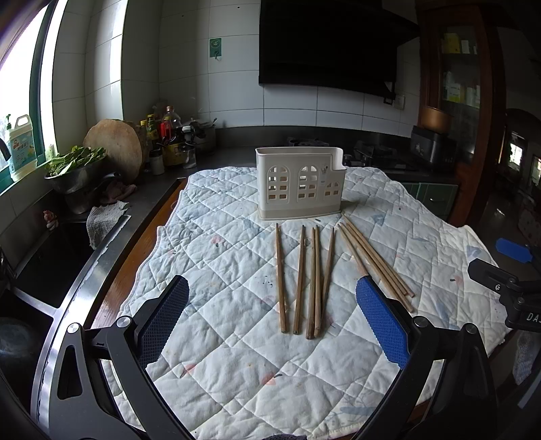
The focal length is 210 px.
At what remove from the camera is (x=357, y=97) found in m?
1.11

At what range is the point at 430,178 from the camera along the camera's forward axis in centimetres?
87.2

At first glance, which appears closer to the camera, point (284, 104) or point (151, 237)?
point (151, 237)

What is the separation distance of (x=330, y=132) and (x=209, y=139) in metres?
0.74

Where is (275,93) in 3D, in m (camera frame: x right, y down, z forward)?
(0.013, -0.745, 1.081)

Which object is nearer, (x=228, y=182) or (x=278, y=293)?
(x=278, y=293)

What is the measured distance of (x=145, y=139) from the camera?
0.65m

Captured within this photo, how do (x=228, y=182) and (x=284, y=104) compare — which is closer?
(x=228, y=182)

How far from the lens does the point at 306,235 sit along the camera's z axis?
1.319 ft

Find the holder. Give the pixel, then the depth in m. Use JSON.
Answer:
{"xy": [300, 183], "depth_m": 0.413}

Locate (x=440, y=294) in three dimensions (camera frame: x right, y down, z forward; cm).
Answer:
(27.9, 12.6, 24.7)

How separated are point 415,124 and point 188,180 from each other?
160.0 cm

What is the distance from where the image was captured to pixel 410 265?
1.025 ft

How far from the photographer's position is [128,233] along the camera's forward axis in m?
0.44

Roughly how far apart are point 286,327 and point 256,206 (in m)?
0.32

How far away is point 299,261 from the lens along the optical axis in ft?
1.09

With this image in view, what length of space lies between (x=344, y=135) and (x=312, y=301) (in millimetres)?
1228

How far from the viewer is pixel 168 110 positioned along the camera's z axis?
754 mm
